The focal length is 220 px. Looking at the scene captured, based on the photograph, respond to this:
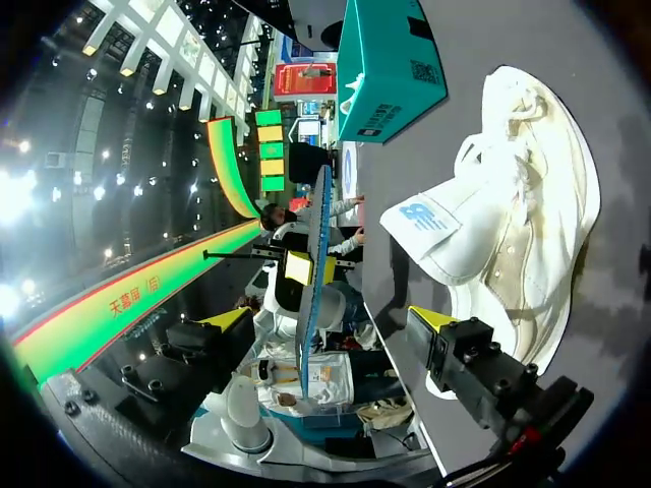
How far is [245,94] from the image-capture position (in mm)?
6968

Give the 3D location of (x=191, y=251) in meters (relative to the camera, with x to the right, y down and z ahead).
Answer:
(-4.528, 0.578, 6.006)

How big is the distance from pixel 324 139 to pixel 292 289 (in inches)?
280.16

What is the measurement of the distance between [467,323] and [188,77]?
7.59 meters

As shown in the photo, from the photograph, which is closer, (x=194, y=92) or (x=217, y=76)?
(x=194, y=92)

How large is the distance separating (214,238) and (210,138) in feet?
11.80

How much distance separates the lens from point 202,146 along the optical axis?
19.950 ft

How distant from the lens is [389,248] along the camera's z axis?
1.978ft

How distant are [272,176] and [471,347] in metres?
7.69

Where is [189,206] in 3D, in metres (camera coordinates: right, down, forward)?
(-4.564, -0.880, 5.911)

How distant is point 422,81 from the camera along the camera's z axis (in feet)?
0.81

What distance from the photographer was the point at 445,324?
0.08 meters

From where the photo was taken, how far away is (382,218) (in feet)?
0.39

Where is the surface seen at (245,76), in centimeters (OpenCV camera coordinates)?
(-349.8, -650.3, 666.9)

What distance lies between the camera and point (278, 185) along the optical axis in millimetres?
7279

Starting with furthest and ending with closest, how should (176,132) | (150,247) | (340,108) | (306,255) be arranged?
(176,132) > (150,247) > (340,108) > (306,255)

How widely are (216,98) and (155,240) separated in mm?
5236

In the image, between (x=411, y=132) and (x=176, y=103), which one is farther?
(x=176, y=103)

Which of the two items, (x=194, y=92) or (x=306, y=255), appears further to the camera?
(x=194, y=92)

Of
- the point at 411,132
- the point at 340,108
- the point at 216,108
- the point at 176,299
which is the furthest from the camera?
the point at 216,108

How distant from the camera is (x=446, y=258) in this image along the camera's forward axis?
93 mm

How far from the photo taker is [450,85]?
239 mm

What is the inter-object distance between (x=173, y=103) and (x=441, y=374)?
7.20 metres
